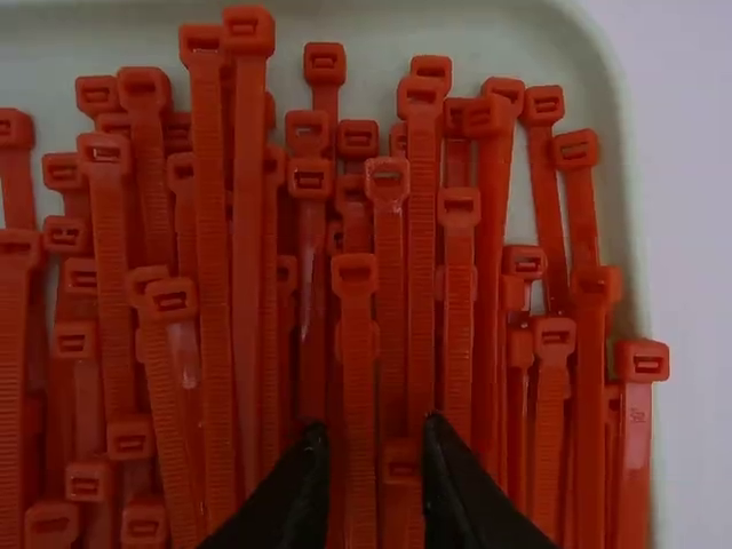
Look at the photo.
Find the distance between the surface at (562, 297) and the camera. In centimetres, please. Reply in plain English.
Approximately 10.5 centimeters.
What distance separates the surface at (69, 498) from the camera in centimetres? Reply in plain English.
About 9.0 centimeters from the camera.
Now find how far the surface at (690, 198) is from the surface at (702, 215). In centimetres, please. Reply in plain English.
I'd say 0.5 centimeters.
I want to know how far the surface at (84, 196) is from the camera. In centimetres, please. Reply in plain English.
9.6 centimeters, roughly.
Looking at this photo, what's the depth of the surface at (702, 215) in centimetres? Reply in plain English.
The surface at (702, 215) sits about 11.1 centimeters away.
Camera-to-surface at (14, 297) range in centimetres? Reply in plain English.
The camera is 9.2 centimeters from the surface at (14, 297).
